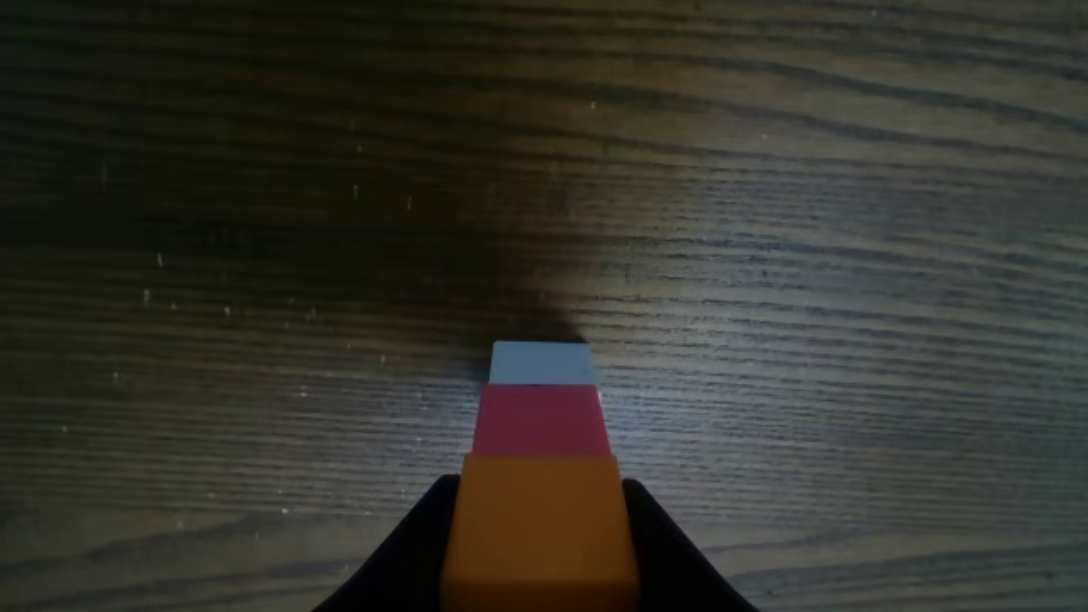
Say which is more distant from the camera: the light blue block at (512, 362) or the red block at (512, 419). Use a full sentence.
In this photo, of the light blue block at (512, 362) and the red block at (512, 419), the more distant one is the light blue block.
